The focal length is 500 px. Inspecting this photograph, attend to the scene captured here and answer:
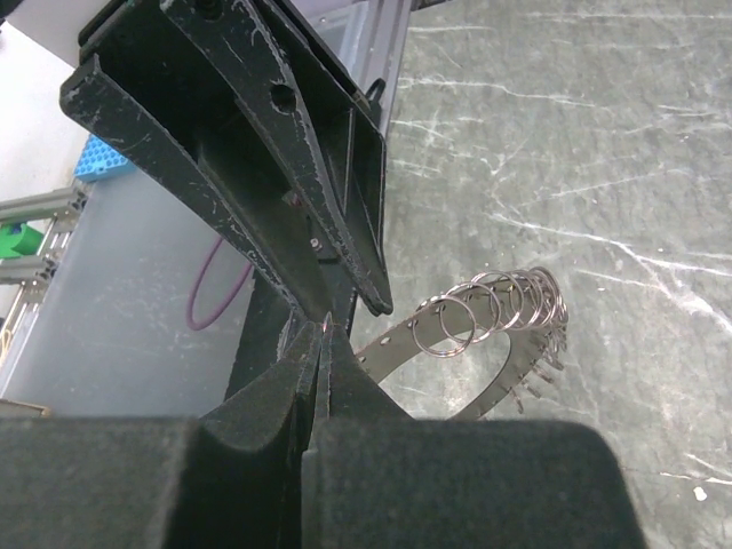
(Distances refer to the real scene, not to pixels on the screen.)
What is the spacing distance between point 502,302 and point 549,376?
207 mm

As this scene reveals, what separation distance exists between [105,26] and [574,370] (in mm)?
345

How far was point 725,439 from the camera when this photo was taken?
30.9cm

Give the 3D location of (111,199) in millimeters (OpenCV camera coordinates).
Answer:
(-381, -112, 722)

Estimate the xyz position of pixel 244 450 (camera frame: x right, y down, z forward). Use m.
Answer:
(-0.010, 0.015, 0.041)

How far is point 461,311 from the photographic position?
0.180 m

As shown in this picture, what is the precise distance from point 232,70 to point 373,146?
74 mm

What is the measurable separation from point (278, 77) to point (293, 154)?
2.4 cm

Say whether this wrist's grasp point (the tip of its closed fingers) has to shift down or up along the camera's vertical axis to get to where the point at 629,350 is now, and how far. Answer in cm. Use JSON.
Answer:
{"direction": "down", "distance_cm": 3.5}

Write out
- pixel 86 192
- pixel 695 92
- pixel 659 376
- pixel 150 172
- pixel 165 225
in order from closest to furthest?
pixel 150 172 → pixel 659 376 → pixel 695 92 → pixel 165 225 → pixel 86 192

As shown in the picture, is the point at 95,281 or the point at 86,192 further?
the point at 86,192

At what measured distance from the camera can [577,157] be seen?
0.433 metres

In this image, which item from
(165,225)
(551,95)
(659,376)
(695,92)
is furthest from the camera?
(165,225)

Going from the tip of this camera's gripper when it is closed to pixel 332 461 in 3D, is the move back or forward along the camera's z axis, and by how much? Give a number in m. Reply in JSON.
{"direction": "back", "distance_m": 0.117}

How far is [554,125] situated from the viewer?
1.499 ft

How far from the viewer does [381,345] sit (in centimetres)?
18.3

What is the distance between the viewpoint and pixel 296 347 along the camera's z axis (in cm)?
11.9

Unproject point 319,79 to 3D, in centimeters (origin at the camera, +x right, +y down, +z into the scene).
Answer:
(-1.7, -7.2, 18.2)

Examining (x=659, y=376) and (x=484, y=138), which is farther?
(x=484, y=138)

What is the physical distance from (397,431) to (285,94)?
14.6cm

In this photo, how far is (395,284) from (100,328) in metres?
0.393

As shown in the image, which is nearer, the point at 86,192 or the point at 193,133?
the point at 193,133

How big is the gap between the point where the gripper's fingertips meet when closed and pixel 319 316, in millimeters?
35

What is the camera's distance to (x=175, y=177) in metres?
0.170

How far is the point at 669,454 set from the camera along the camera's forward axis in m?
0.317

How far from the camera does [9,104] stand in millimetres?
2194

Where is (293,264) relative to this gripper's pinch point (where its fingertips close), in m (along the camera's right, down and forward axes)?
(-0.015, -0.022, 0.036)
